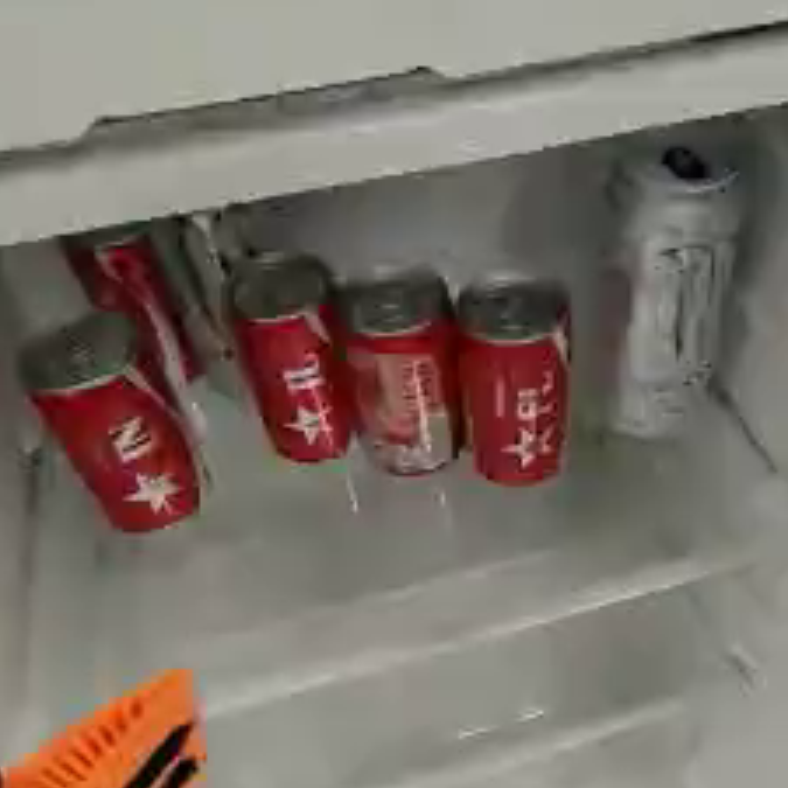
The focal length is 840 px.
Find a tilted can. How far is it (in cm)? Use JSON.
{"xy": [110, 425], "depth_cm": 38.3}
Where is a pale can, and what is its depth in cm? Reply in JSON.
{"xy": [670, 292], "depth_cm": 39.8}
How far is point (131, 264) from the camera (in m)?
0.440
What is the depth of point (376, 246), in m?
0.542
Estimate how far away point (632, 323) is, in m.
0.421
